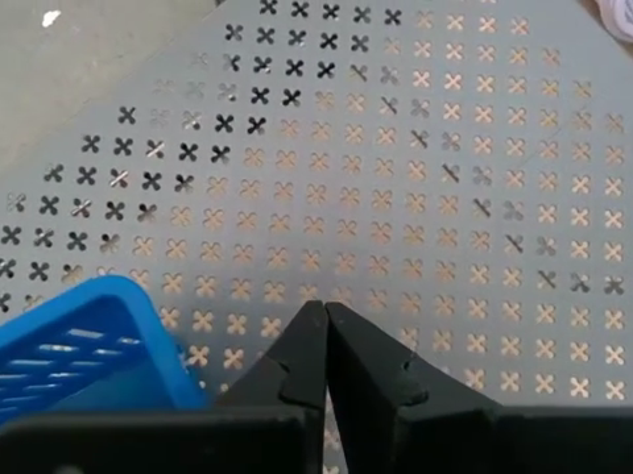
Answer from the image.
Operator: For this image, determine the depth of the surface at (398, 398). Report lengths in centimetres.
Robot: Maybe 6.1 cm.
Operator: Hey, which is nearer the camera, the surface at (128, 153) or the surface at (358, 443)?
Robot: Pretty sure it's the surface at (358, 443).
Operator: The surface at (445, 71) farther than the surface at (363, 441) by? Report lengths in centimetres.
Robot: 7.7 cm, approximately.
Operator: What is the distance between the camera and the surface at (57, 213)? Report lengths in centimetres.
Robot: I'd say 13.4 cm.
